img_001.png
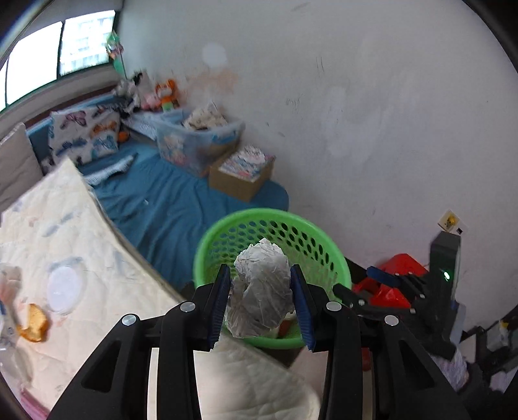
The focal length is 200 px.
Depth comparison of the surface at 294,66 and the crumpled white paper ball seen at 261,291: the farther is the surface at 294,66.
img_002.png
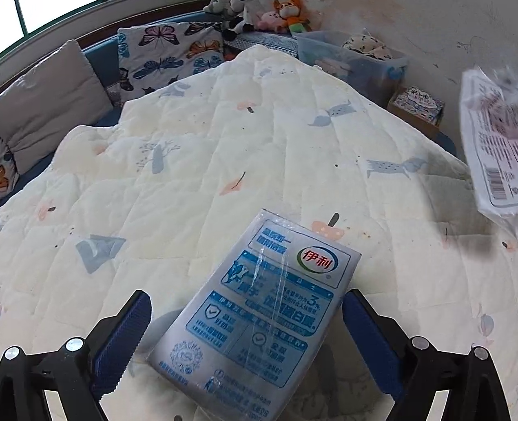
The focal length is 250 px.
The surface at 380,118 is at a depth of 11.5 in.
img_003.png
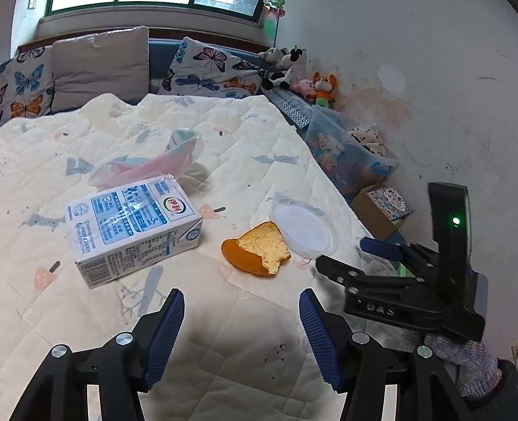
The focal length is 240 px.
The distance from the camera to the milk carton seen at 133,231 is 6.0 in.
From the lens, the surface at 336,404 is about 5.5 in away.
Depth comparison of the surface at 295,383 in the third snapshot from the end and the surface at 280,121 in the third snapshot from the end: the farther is the surface at 280,121 in the third snapshot from the end.
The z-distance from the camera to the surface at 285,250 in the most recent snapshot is 8.8 in.
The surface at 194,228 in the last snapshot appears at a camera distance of 7.3 in.
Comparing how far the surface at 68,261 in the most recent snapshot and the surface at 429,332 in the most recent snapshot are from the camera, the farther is the surface at 68,261 in the most recent snapshot.
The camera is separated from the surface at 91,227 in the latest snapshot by 5.5 in.
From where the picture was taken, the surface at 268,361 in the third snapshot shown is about 6.1 in away.
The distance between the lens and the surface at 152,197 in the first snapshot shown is 29.9 in.
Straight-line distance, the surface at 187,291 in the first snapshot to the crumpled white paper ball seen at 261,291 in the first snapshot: 18.3 in.
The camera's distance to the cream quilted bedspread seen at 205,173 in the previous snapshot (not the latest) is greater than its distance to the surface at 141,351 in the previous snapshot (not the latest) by 3.9 in.
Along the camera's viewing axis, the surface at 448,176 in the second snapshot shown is 8.9 in out.
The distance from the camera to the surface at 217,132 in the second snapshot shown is 10.6 in.
